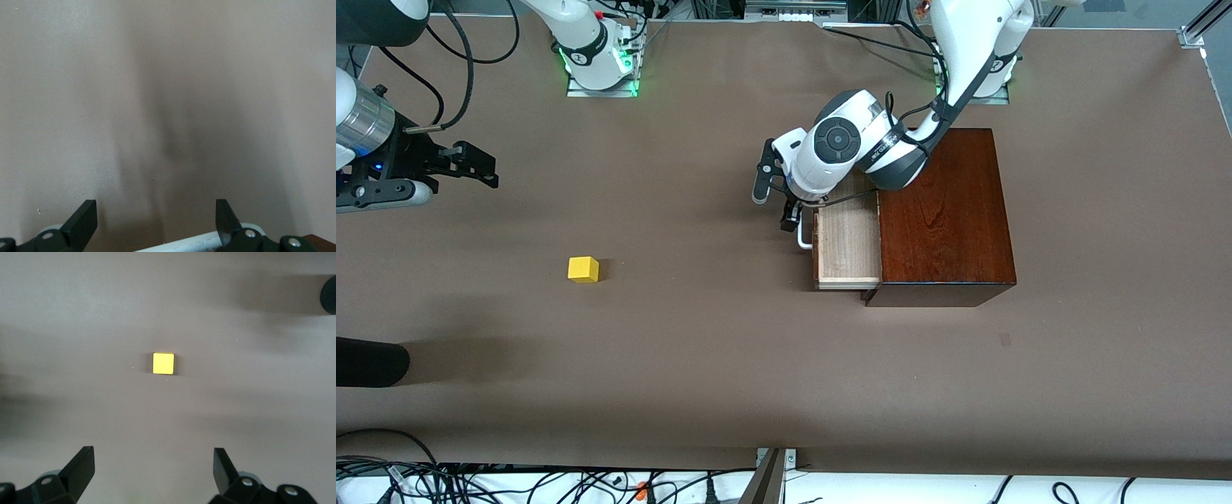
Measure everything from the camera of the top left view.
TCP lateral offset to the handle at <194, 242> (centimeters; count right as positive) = +3.0
